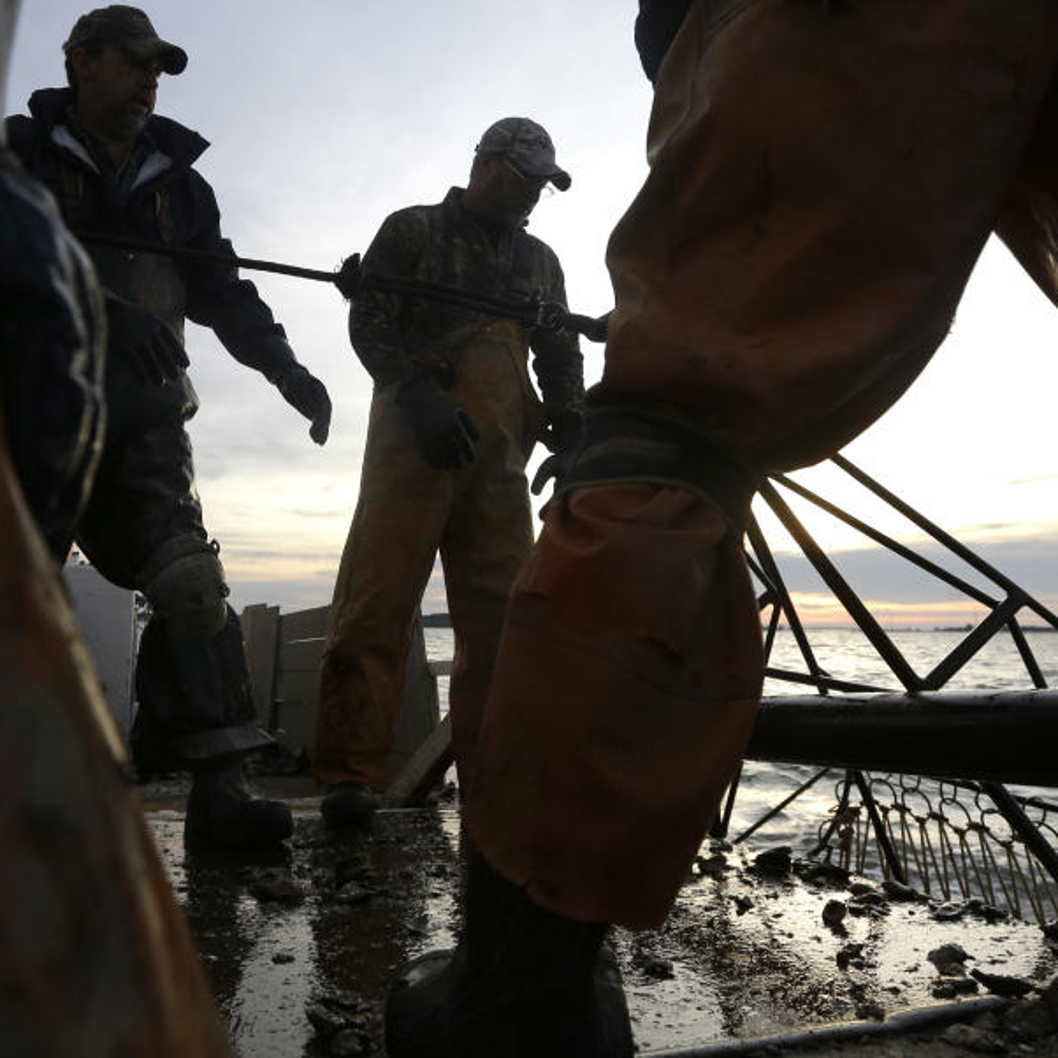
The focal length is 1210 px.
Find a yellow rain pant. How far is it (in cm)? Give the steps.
Position in the image: (408, 549)
Opposite edges: (355, 781), (507, 324)
Size in pixels = √((507 - 355)² + (781 - 324)²) = 482 px
Actual size ≈ 119.7 cm
Depth = focal length · actual size / size in pixels = 1210 · 119.7 / 482 = 300.5 cm
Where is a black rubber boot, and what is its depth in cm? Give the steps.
Position in the image: (510, 985)
Opposite edges: (392, 988), (619, 983)
Size in pixels = √((619 - 392)² + (988 - 983)²) = 227 px
Actual size ≈ 21.9 cm
Depth = focal length · actual size / size in pixels = 1210 · 21.9 / 227 = 116.7 cm
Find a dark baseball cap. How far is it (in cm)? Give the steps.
Position in the image: (127, 36)
Opposite edges: (78, 20), (187, 57)
Size in pixels = √((187 - 78)² + (57 - 20)²) = 115 px
Actual size ≈ 26.1 cm
Depth = focal length · actual size / size in pixels = 1210 · 26.1 / 115 = 274.6 cm
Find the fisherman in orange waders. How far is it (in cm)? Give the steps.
Position in the image: (445, 456)
Opposite edges: (366, 819), (519, 118)
Size in pixels = √((519 - 366)² + (819 - 118)²) = 718 px
Actual size ≈ 184.3 cm
Depth = focal length · actual size / size in pixels = 1210 · 184.3 / 718 = 310.6 cm
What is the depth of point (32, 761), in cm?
65.0
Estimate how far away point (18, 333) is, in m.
0.721
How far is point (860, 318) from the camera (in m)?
1.157
